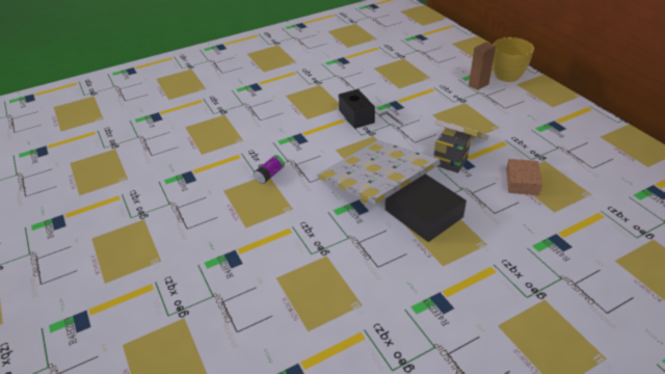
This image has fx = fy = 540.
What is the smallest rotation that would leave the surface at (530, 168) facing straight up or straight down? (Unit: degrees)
About 0 degrees
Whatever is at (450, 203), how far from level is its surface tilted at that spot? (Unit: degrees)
About 1 degree
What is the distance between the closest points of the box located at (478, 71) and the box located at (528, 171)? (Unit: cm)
About 24.7 centimetres
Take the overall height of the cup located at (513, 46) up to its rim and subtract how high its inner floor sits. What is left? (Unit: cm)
About 6.4 centimetres
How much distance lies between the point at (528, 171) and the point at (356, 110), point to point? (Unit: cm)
About 31.4 centimetres
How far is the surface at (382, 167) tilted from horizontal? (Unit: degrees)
About 16 degrees
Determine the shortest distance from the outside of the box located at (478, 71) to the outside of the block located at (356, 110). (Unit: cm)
About 22.9 centimetres
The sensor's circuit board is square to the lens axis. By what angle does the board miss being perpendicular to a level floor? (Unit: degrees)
About 42 degrees
